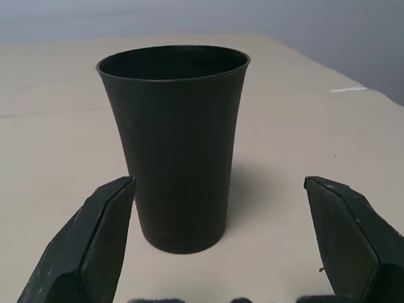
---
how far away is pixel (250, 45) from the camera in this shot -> Maybe 84.7 centimetres.
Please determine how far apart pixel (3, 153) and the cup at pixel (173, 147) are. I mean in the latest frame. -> approx 25.6 centimetres
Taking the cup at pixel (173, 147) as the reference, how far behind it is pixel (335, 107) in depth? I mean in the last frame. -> Estimated 26.9 centimetres.
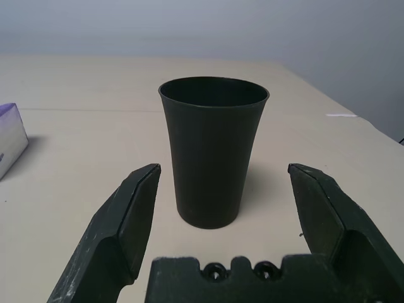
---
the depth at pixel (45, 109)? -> That's 46.7 centimetres.
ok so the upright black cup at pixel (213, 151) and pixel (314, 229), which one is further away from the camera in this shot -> The upright black cup at pixel (213, 151) lies farther out.
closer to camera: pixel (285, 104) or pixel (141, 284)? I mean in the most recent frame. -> It's pixel (141, 284).
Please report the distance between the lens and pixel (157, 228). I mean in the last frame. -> Roughly 22.4 centimetres from the viewpoint.
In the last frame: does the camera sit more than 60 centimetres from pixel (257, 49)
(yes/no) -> yes
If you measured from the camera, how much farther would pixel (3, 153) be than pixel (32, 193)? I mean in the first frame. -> Pixel (3, 153) is 6.6 centimetres farther back.
